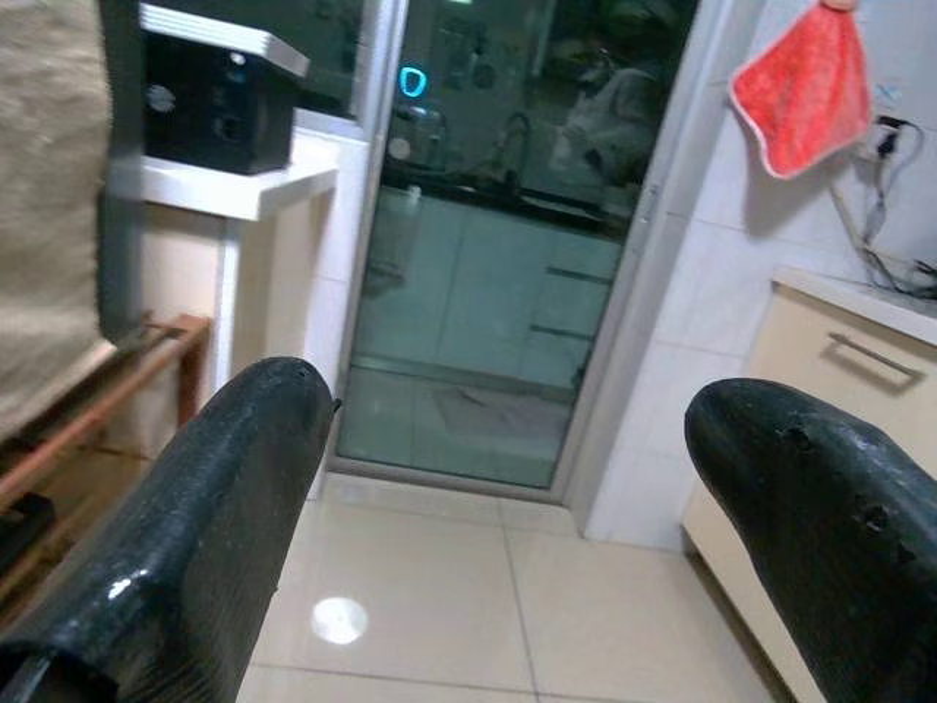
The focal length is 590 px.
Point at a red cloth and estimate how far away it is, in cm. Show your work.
Position in the image: (801, 94)
Opposite edges: (779, 41), (842, 146)
Span in pixels = sqrt((842 - 779)^2 + (146 - 41)^2) = 122 px
True span ≈ 20.1 cm
Distance = focal length * true span / span in pixels = 590 * 20.1 / 122 = 97.2 cm
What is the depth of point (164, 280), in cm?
66.7
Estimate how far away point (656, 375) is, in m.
1.17
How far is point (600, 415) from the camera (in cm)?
129.2
